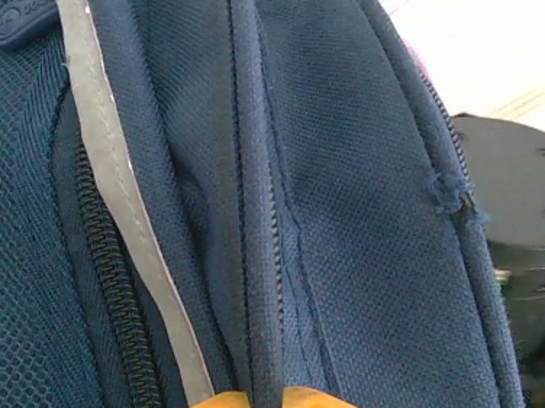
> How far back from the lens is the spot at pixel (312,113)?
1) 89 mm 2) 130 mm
2
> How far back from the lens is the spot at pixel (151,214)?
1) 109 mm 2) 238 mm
1
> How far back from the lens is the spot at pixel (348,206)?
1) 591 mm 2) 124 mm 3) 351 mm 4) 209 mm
2
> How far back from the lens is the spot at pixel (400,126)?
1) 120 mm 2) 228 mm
1
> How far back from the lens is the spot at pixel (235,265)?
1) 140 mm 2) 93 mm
2
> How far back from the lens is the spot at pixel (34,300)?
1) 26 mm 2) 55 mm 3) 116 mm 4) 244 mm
3
